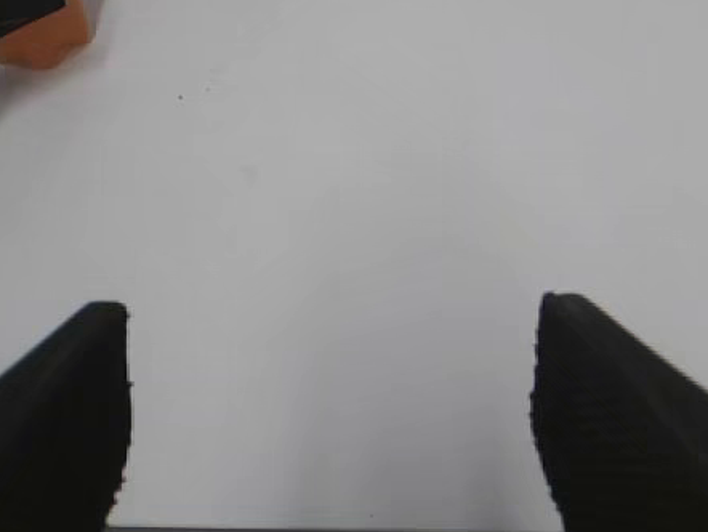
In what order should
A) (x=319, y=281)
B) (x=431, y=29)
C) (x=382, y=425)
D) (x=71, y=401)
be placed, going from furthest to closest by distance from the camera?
(x=431, y=29), (x=319, y=281), (x=382, y=425), (x=71, y=401)

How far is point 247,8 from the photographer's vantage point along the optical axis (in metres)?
0.496

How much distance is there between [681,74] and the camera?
1.530ft

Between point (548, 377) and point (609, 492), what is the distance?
0.021 meters

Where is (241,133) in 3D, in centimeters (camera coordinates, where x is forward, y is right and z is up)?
(44.2, -6.4, 7.5)

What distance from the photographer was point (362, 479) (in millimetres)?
347

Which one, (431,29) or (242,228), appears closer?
(242,228)

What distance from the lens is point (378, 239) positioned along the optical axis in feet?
1.336

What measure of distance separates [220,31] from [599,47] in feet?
0.777

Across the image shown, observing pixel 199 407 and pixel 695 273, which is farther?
pixel 695 273

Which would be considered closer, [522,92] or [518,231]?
[518,231]

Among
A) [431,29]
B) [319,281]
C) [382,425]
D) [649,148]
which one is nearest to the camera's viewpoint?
[382,425]

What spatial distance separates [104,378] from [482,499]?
264 mm

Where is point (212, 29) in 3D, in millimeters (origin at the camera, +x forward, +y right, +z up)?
(486, -90, 149)

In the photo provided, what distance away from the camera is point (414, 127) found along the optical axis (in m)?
0.445

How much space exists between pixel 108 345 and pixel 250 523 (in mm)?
248

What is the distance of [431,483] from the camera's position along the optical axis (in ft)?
1.137

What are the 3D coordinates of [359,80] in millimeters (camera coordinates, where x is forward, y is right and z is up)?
(464, 3, 111)

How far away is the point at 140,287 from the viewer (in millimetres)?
392

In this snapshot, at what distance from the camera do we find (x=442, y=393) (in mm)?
366

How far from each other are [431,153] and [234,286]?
133 mm

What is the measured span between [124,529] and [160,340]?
0.274 ft

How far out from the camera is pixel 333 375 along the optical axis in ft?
1.213
